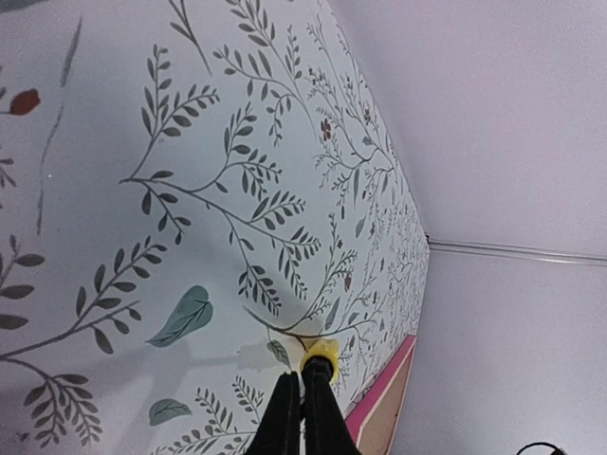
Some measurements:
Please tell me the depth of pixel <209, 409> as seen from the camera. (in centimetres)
approx. 12 cm

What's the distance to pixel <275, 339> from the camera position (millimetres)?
approx. 169 mm

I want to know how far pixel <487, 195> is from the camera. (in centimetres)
approx. 52 cm

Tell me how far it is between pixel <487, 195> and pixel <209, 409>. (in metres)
approx. 0.56 m

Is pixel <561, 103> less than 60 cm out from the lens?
yes

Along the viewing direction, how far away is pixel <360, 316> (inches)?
approx. 12 in

